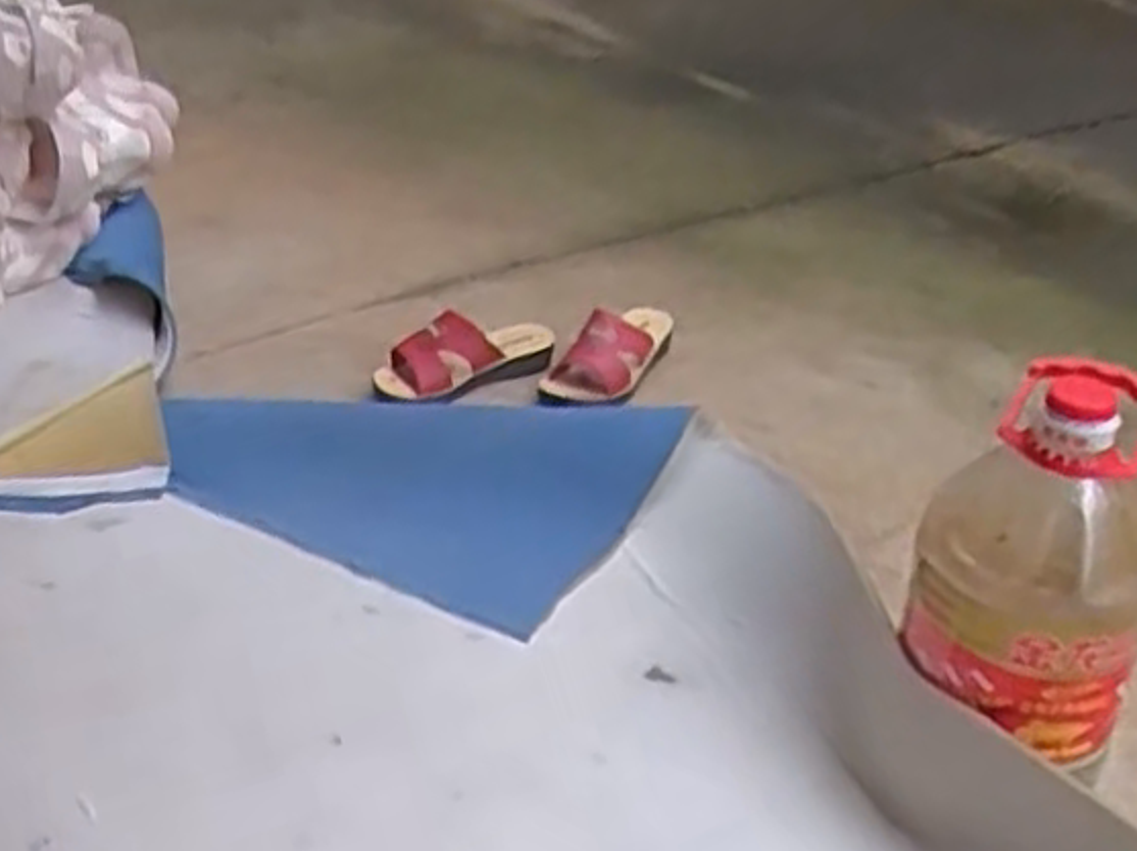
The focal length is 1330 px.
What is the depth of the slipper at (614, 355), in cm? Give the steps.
Edges: (644, 306), (567, 405)
Real size across the view ≈ 13.8 cm
Apparent size = √((644 − 567)² + (405 − 306)²) = 125 px
Depth = focal length × real size ÷ apparent size = 1330 × 13.8 ÷ 125 = 146.8 cm
